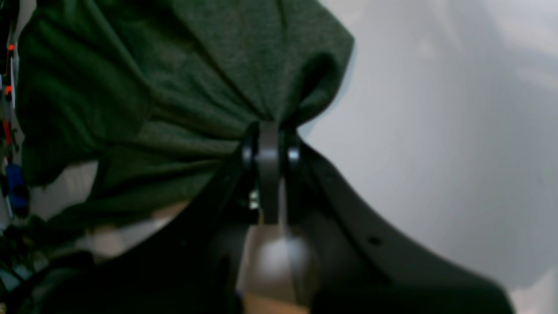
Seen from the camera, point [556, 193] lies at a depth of 2.9 inches.
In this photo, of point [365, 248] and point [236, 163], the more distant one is point [236, 163].
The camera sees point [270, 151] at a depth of 3.7 inches.
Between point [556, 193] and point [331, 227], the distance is 2.9 inches.
